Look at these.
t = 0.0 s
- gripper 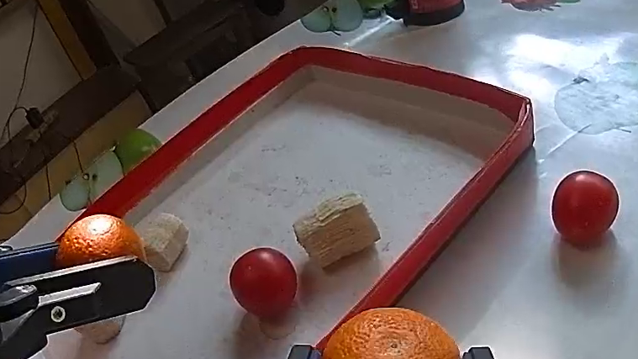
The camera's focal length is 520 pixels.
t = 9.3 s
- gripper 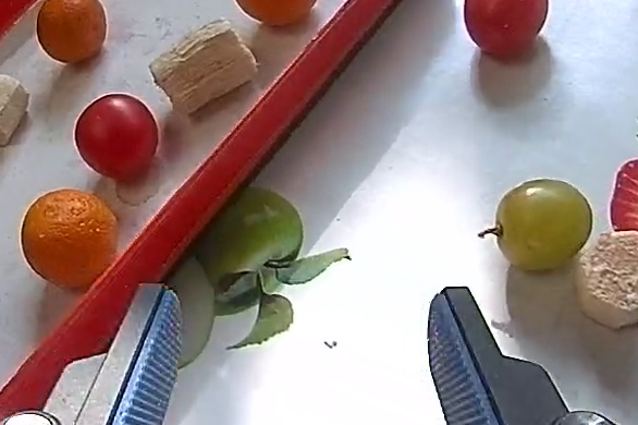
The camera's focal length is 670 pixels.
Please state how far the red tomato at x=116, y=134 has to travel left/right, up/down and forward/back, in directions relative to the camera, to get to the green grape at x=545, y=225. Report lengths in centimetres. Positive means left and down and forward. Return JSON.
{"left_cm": -13.3, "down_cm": 2.4, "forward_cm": -7.3}
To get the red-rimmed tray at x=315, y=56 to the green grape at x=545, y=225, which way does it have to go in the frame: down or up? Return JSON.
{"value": "down"}
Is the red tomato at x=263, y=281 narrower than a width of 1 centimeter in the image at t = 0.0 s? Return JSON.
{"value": false}
